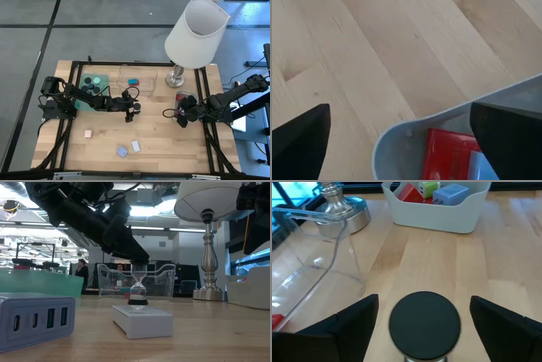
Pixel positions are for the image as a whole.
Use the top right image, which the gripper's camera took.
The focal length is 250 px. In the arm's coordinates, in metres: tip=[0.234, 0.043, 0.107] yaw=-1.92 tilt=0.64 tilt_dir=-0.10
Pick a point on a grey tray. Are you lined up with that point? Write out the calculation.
Grey tray: pixel (458, 123)
Going straight down, the gripper lands at: (411, 121)
Offset right in the picture ≈ 0.037 m
Offset up in the picture ≈ 0.002 m
Picture right, in the arm's axes = (cos(yaw), sin(yaw)) = (cos(-1.92), sin(-1.92)) = (-0.342, -0.940)
Picture up, in the arm's axes = (-sin(yaw), cos(yaw)) = (0.940, -0.342)
Move = offset right * picture right + offset up * picture up = 0.037 * (-0.342, -0.940) + 0.002 * (0.940, -0.342) = (-0.011, -0.035) m
Goal = tip + move = (0.234, 0.043) + (-0.011, -0.035) = (0.223, 0.008) m
Distance to move = sqrt((-0.011)^2 + (-0.035)^2) = 0.037 m
Lined up (within 0.02 m)? 0.037 >= 0.02, so no
